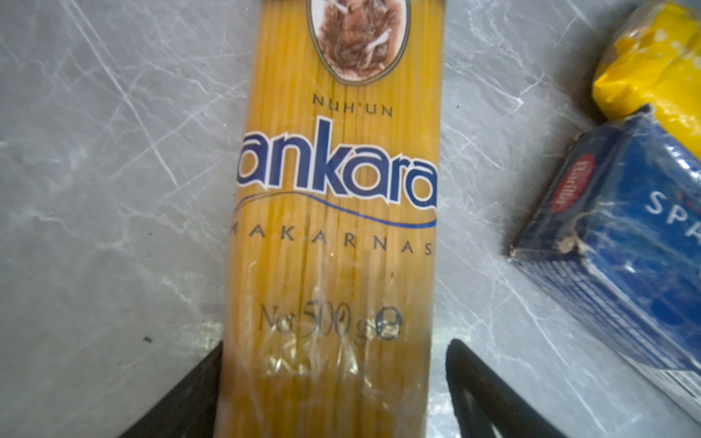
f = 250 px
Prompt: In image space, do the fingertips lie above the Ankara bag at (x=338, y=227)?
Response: No.

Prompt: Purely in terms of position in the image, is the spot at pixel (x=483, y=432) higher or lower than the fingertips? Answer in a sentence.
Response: The spot at pixel (x=483, y=432) is lower in the image.

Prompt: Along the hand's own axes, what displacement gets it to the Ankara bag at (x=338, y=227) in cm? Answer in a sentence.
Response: The end effector reaches the Ankara bag with its fingertips after moving 0.0 centimeters to the left, 4.9 centimeters up and 0.6 centimeters forward.

